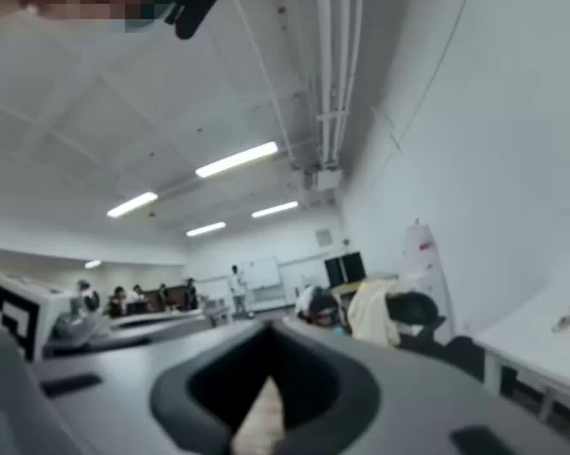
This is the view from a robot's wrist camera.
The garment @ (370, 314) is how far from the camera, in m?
Roughly 0.661 metres.
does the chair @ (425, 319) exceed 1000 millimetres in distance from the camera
No.
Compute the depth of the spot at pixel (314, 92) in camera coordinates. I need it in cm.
Roughly 220.4 centimetres.
